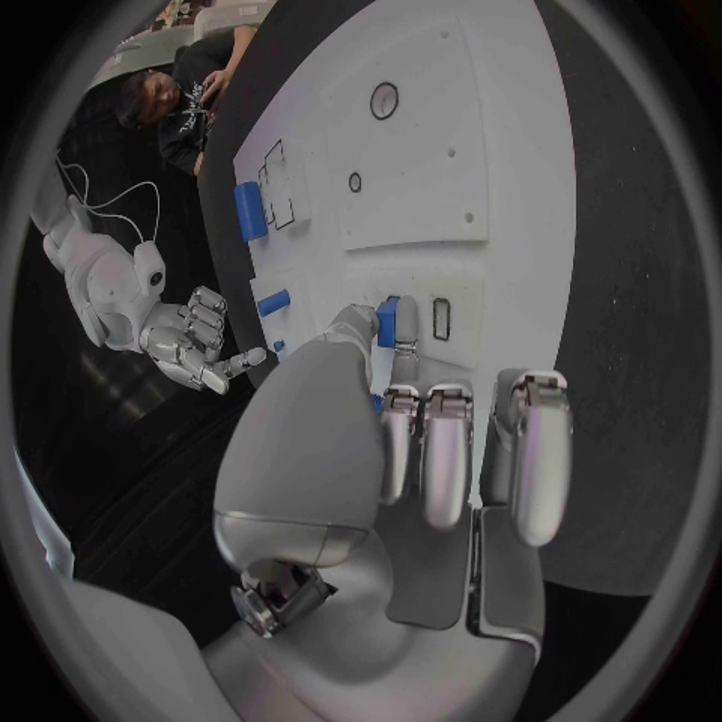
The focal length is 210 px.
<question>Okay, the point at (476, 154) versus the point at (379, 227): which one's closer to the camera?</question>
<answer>point at (476, 154)</answer>
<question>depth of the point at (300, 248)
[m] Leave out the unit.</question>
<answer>0.204</answer>
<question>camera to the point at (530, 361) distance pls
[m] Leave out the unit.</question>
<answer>0.103</answer>
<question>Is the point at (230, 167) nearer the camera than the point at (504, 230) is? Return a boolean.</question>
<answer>false</answer>
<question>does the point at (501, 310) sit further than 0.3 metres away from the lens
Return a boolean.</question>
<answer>false</answer>
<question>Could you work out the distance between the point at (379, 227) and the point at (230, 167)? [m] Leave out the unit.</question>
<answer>0.348</answer>
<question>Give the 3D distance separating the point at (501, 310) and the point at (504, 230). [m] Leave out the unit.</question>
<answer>0.038</answer>
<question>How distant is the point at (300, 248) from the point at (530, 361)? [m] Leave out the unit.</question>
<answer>0.226</answer>
